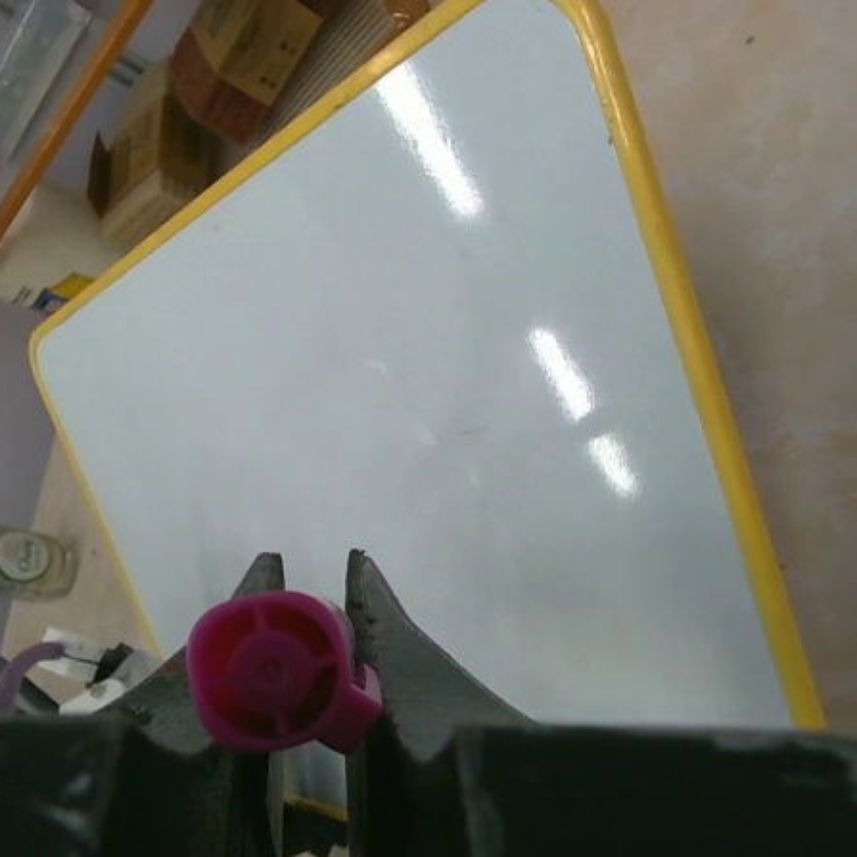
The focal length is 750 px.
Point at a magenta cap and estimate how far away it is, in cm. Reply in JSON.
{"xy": [275, 681], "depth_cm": 6.7}
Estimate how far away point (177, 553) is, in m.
0.36
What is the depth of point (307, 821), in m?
0.38
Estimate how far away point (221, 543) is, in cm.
33.4
